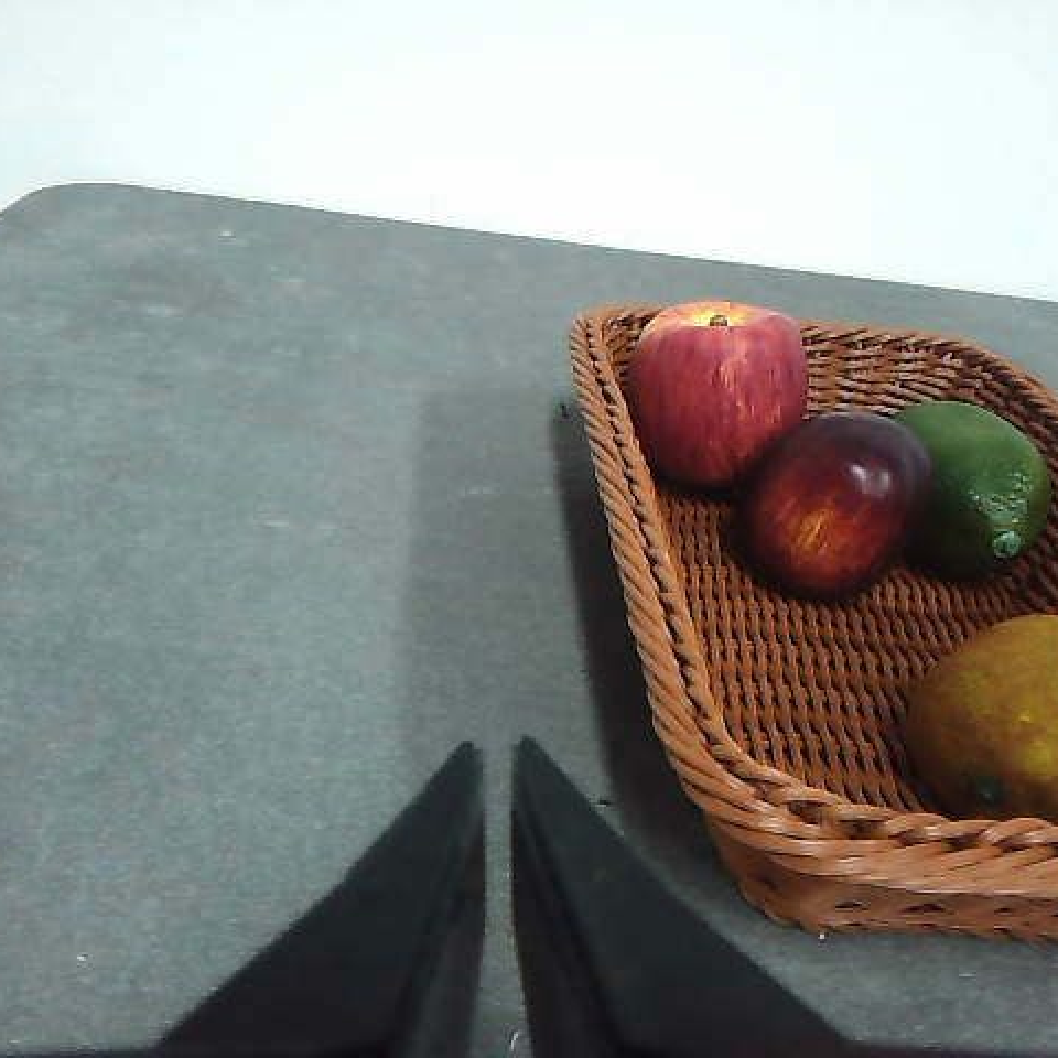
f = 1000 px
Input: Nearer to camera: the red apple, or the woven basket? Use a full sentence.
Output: Looking at the red apple and the woven basket, what sits nearer the lens is the woven basket.
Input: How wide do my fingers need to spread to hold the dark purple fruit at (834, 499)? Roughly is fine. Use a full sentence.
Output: In reality, the dark purple fruit at (834, 499) is 68 mm wide.
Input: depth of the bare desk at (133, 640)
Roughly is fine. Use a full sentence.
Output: The distance from the camera to the bare desk is 312 mm.
